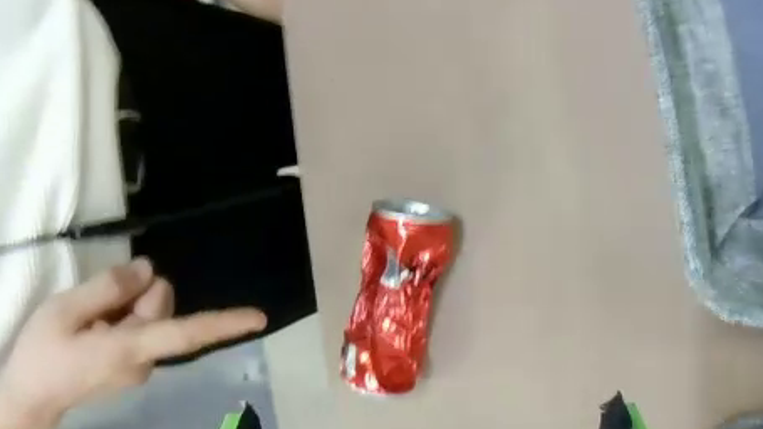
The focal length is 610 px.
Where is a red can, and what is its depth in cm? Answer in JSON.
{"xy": [410, 243], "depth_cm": 35.9}
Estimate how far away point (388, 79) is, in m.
0.409
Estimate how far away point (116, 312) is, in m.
0.347
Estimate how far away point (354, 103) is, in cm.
42.8
